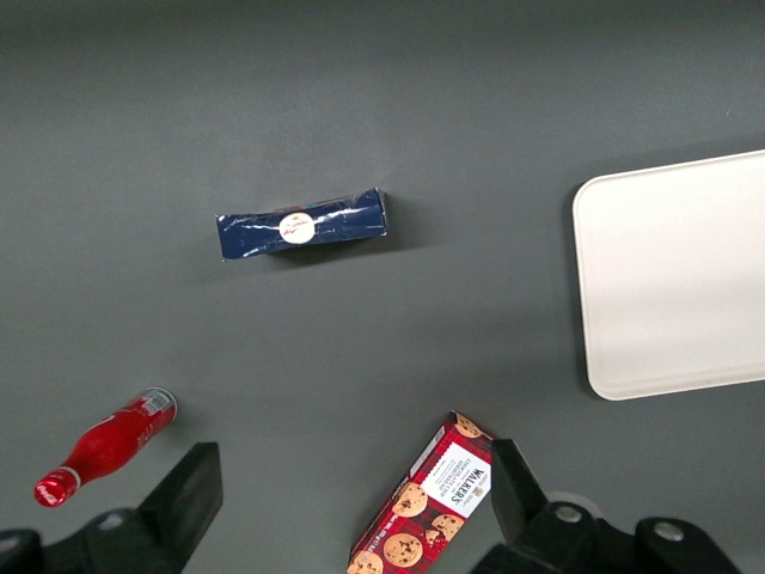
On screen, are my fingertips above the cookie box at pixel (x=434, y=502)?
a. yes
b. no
a
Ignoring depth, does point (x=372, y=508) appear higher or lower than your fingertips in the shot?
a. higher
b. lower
b
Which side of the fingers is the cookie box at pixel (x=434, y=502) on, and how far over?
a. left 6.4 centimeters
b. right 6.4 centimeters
b
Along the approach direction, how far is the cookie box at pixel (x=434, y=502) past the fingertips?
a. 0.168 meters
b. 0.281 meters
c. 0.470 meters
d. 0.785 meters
b
